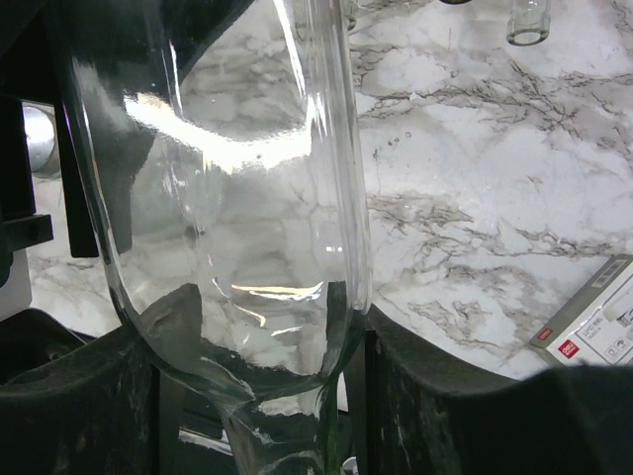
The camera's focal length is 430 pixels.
- the surface at (x=487, y=317) vs the surface at (x=427, y=432), which is further away
= surface at (x=487, y=317)
- Which lies at a shorter distance from the camera: the surface at (x=449, y=371) or the surface at (x=535, y=154)?
= surface at (x=449, y=371)
- Work out how far the surface at (x=442, y=165) is from the camera's viewpoint. Report lengths in inches.
= 16.5
- What distance separates the surface at (x=358, y=75) from the camera, in inches?
= 16.7
- Looking at this photo, what's the depth of the surface at (x=144, y=353), in inches?
= 3.7
- How far is the surface at (x=535, y=154) to the surface at (x=442, y=165), in inches?
= 3.3
